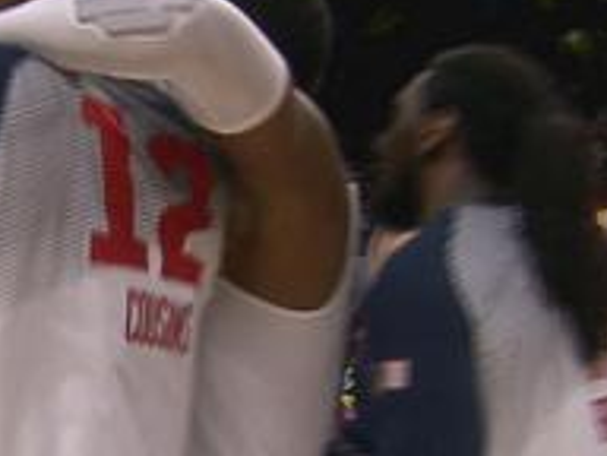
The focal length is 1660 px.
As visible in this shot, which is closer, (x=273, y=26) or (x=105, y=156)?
(x=105, y=156)

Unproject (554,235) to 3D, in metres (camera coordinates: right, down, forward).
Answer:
(0.27, 0.01, 1.86)

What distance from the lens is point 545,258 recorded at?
1.85 m

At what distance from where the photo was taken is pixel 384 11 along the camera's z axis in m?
18.5

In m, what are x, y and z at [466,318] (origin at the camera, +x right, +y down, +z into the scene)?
(0.17, 0.10, 1.82)

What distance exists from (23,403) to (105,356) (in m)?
0.09

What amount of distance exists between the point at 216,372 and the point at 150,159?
27 cm

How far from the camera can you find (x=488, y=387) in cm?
183

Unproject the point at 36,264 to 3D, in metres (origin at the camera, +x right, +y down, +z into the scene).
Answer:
(-0.24, 0.03, 1.50)

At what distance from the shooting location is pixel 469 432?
1799 millimetres

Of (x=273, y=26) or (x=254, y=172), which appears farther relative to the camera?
(x=273, y=26)

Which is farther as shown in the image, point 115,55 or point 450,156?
point 450,156

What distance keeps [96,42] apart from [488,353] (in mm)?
633

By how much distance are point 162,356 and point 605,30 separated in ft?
56.9

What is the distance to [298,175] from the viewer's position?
164cm

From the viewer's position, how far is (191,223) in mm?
1597

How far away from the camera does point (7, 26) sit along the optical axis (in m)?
1.46

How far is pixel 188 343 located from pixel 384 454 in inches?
12.9

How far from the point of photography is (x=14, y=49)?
149cm

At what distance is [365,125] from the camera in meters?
18.9

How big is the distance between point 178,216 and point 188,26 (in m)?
0.25
